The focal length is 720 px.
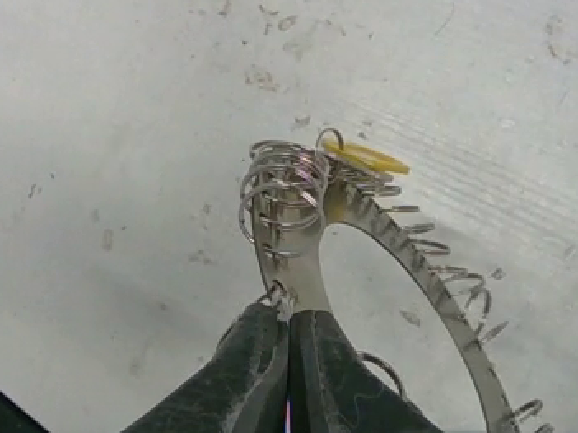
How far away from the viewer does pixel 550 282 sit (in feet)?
1.032

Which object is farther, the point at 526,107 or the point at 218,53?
the point at 218,53

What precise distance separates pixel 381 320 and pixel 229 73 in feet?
0.510

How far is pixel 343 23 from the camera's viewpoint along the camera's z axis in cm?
36.9

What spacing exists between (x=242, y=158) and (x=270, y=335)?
25.9 cm

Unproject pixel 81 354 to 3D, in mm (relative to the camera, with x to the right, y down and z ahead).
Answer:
(-114, 77, 395)

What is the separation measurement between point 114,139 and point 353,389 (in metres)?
0.339

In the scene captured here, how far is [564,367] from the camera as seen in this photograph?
0.307 meters

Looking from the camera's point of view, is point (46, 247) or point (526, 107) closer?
point (526, 107)

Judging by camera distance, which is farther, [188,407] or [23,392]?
[23,392]

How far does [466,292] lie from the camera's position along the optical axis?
32.5 centimetres

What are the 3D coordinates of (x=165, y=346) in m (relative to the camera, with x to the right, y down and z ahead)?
(-0.065, 0.069, 0.377)

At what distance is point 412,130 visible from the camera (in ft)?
1.140

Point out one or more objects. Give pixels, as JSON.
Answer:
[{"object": "yellow-orange key", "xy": [368, 157]}, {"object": "keyring", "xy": [307, 228]}]

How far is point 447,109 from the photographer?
34.3 cm

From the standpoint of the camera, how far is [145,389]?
1.241 feet

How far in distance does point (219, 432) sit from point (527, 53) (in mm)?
298

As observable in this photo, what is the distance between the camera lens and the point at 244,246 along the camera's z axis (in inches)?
14.58
